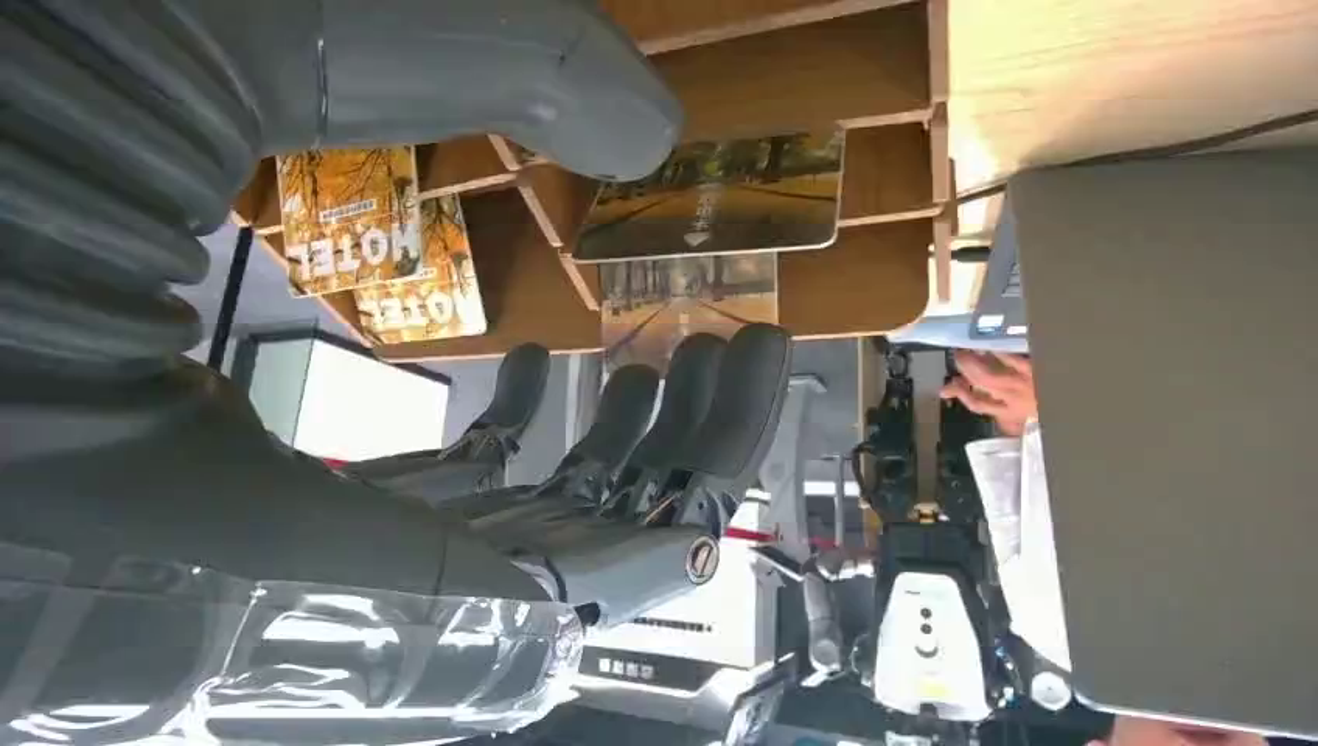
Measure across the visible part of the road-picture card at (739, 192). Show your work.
Real size: about 5.3 cm
Edges: (594, 201), (841, 186)
Apparent size = sqrt((841 - 594)^2 + (201 - 186)^2) = 247 px
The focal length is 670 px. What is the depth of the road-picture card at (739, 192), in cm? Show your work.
Distance = focal length * real size / apparent size = 670 * 5.3 / 247 = 14.4 cm
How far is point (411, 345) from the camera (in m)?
0.240
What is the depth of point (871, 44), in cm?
14.7
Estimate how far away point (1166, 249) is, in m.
0.288
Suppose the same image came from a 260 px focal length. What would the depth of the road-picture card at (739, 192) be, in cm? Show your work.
Distance = focal length * real size / apparent size = 260 * 5.3 / 247 = 5.6 cm
